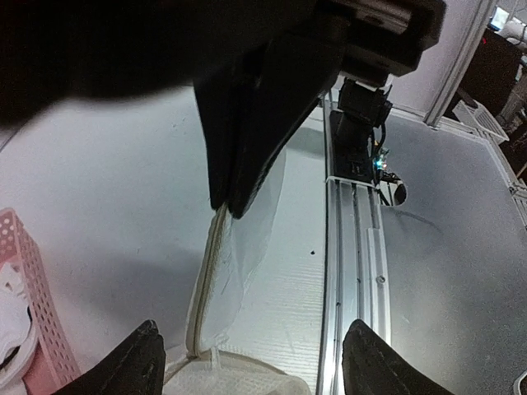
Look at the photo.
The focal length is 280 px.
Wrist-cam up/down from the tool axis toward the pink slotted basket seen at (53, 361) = down
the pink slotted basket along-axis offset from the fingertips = 4.0 cm
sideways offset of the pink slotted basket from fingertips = left 19.8 cm
